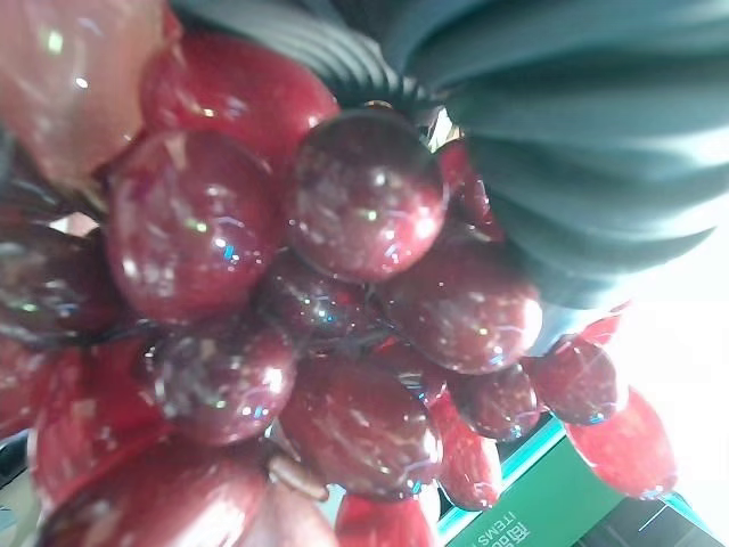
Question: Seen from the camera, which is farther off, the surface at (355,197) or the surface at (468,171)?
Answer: The surface at (468,171) is farther.

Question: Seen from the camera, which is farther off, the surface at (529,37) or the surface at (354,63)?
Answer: The surface at (354,63) is farther.

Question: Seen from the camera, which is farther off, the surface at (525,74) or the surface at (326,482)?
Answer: The surface at (326,482) is farther.

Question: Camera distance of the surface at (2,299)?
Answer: The surface at (2,299) sits about 0.059 meters away.

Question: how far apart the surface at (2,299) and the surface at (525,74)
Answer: 0.085 meters

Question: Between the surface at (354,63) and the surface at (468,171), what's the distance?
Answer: Just about 0.032 meters.

